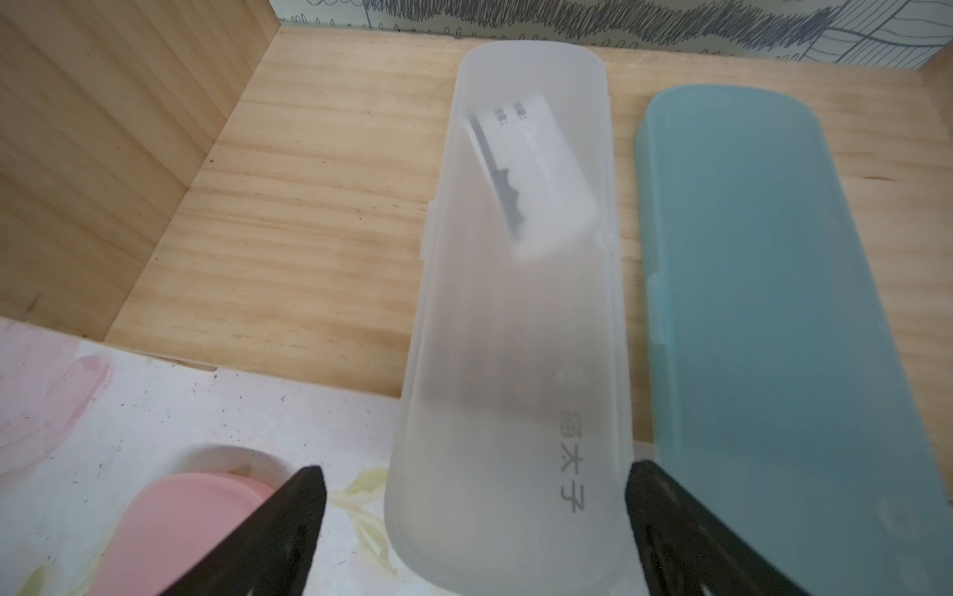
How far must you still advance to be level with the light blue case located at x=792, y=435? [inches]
0.4 in.
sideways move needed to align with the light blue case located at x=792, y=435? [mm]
98 mm to the right.
